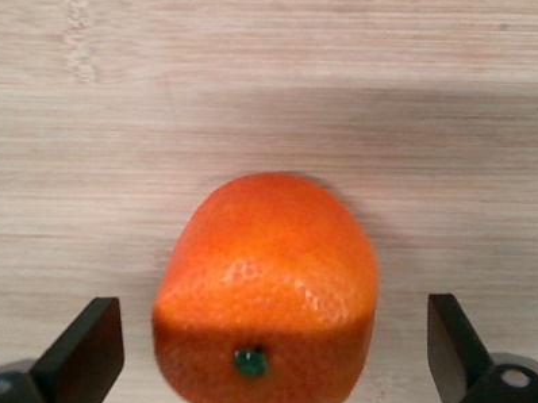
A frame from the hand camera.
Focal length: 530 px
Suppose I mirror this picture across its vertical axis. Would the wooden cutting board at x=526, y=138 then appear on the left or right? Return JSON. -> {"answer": "left"}
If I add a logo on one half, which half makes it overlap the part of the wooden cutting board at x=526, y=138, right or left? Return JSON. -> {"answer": "right"}
